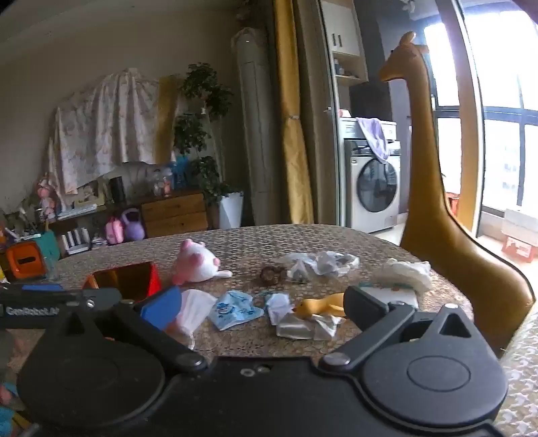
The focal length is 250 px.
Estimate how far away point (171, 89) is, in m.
1.803
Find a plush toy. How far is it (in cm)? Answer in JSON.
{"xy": [197, 264], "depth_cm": 52.3}
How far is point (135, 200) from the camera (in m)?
1.912
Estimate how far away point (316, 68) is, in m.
1.540
